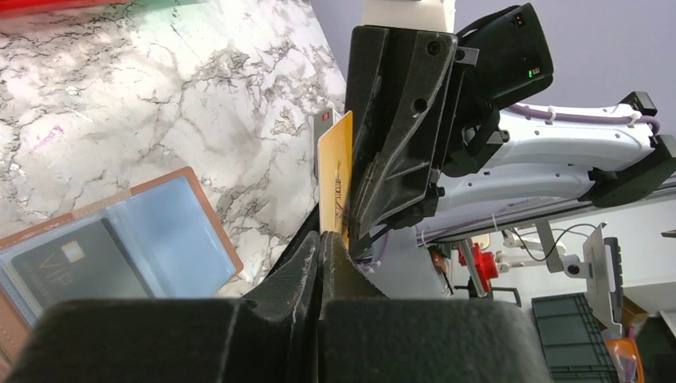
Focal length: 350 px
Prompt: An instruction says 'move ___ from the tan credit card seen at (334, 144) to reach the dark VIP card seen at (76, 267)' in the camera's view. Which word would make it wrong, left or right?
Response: right

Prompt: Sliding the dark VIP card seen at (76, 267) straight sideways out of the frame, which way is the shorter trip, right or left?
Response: left

